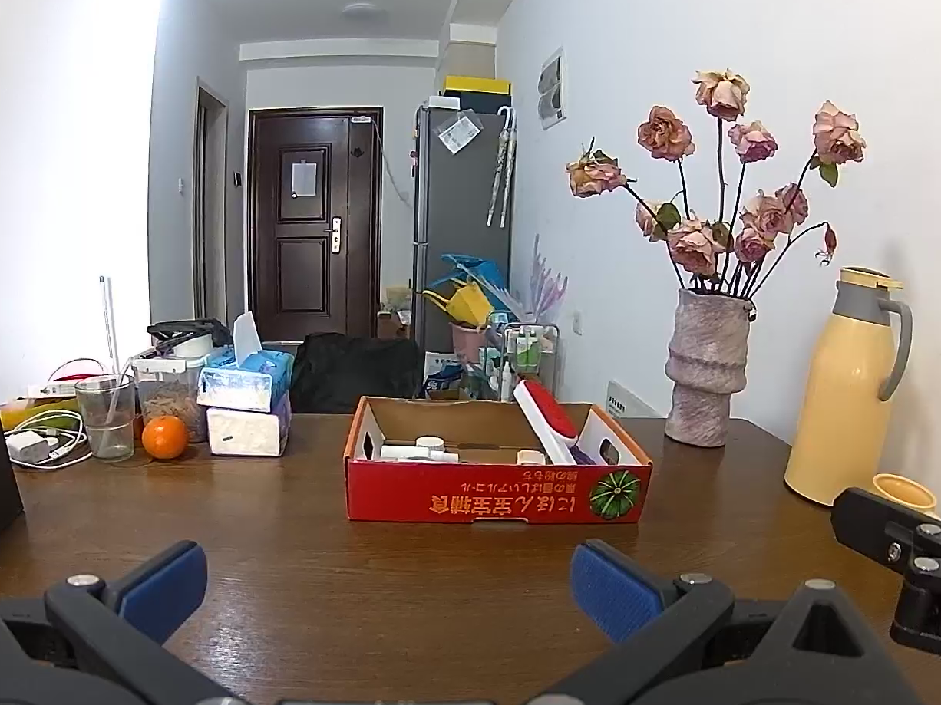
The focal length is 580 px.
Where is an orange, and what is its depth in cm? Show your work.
Position in the image: (163, 438)
Opposite edges: (165, 414), (165, 461)
Size in pixels = 461 - 414 = 47 px
Real size ≈ 6.2 cm
Depth = focal length × real size / size in pixels = 580 × 6.2 / 47 = 76.5 cm
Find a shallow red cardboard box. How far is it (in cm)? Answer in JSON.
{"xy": [498, 491], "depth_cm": 57.7}
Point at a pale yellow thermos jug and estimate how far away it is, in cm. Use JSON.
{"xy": [843, 390], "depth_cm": 56.2}
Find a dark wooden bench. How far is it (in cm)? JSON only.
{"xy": [317, 568], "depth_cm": 50.7}
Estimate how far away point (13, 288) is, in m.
2.709
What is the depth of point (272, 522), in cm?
58.7
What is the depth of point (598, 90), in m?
1.772
